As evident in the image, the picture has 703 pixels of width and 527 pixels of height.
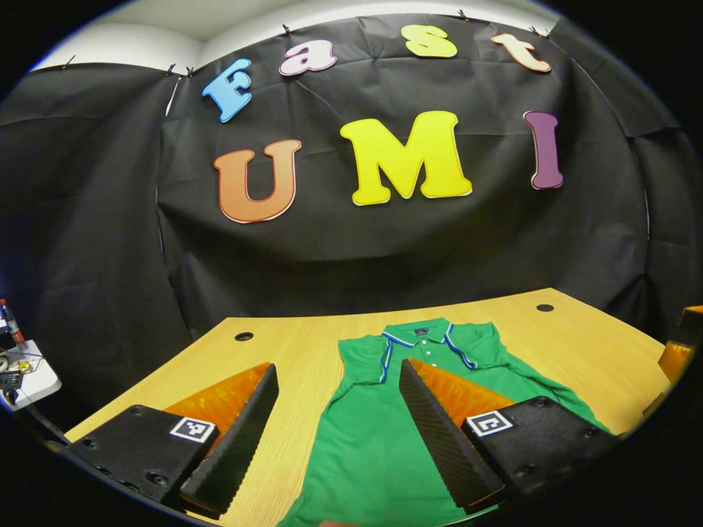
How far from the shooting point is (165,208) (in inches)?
24.70

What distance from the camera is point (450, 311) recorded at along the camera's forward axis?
0.61m

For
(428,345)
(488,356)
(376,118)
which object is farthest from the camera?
(376,118)

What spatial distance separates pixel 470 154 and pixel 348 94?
40.7 cm

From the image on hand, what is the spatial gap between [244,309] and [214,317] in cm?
14.5

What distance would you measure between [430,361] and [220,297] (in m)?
0.70

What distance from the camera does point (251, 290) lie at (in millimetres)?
704

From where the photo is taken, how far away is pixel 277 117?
1.891ft

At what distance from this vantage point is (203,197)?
2.039 ft

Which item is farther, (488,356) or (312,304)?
(312,304)

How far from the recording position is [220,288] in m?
0.72

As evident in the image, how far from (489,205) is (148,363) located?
128.1 centimetres

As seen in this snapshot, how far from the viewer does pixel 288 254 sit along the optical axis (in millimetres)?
644

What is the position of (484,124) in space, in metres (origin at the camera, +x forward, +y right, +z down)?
(0.475, 0.390, -0.446)

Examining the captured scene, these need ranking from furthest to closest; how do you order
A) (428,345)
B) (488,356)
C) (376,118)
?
(376,118) > (428,345) > (488,356)

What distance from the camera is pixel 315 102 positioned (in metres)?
0.55

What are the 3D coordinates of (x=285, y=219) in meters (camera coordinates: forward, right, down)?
(0.627, -0.181, -0.142)

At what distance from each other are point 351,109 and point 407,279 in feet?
1.92

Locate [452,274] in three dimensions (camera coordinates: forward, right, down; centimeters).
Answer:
(63.0, 29.0, 3.6)

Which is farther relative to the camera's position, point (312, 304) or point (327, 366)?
point (312, 304)

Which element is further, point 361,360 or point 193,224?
point 193,224

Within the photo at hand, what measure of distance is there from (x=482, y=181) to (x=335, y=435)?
27.71 inches

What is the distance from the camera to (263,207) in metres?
0.63
